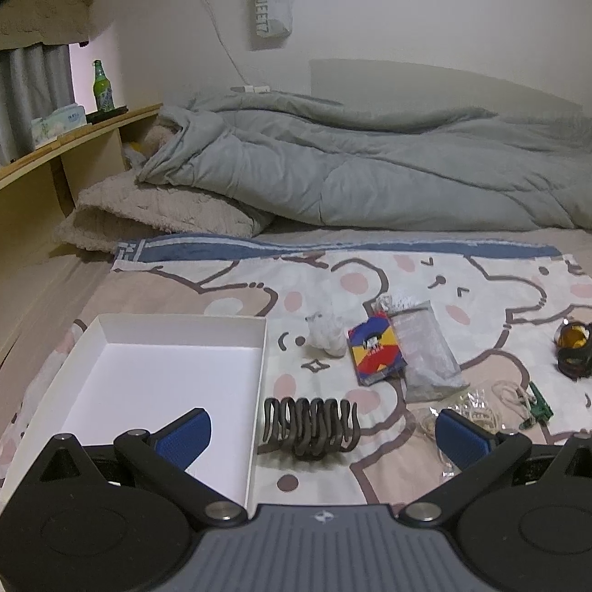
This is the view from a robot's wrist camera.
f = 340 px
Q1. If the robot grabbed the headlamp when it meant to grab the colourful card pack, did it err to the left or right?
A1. right

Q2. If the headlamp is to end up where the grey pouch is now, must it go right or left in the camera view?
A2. left

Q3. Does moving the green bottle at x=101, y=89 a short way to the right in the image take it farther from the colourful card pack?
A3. no

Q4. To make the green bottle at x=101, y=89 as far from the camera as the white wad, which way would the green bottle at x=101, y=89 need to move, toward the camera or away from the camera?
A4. toward the camera

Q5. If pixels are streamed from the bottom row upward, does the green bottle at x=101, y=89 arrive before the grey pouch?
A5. no

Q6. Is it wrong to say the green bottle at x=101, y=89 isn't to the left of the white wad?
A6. yes

